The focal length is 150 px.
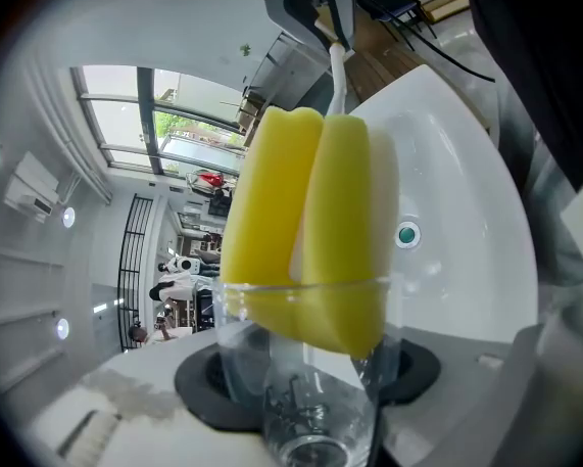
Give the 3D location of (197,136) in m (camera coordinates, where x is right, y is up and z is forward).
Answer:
(-2.494, 2.559, 3.426)

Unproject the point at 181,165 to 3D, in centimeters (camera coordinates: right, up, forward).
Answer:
(-306.0, 190.9, 366.5)

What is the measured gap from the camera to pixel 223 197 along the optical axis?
4.541 meters

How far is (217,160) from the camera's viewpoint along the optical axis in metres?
3.906

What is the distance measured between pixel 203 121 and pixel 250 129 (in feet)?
4.717

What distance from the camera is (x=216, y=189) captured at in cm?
419.5

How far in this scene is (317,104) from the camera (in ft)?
5.047

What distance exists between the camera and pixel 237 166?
13.880 feet

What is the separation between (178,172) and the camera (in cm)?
389.4

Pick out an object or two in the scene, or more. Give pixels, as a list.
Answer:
- clear cup [311,421]

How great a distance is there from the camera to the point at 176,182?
13.096ft

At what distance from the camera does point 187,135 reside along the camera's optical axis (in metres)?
3.315
